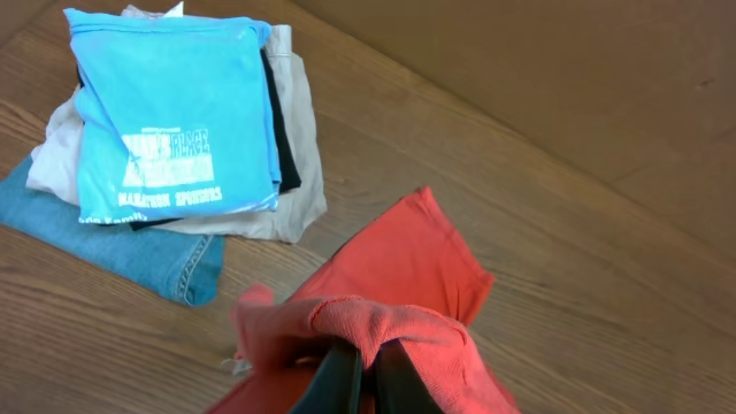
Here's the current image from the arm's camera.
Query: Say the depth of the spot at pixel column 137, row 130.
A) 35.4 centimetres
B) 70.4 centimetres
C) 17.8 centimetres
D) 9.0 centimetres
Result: A) 35.4 centimetres
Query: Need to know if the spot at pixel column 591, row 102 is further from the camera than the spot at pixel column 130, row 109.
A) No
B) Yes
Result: B) Yes
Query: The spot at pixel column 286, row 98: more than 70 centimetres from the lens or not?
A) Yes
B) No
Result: B) No
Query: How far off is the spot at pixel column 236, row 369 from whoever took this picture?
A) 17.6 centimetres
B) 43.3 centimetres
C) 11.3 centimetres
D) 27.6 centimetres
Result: B) 43.3 centimetres
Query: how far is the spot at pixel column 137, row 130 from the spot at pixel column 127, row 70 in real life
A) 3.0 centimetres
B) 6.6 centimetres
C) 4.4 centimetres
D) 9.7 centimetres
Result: B) 6.6 centimetres
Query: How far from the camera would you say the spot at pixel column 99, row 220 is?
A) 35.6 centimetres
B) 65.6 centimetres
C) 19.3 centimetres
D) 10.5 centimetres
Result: A) 35.6 centimetres
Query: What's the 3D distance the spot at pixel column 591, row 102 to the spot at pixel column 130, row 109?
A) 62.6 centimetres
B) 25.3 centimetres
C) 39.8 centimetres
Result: A) 62.6 centimetres
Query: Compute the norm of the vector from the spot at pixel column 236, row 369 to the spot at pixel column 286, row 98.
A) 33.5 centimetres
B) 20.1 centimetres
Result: A) 33.5 centimetres
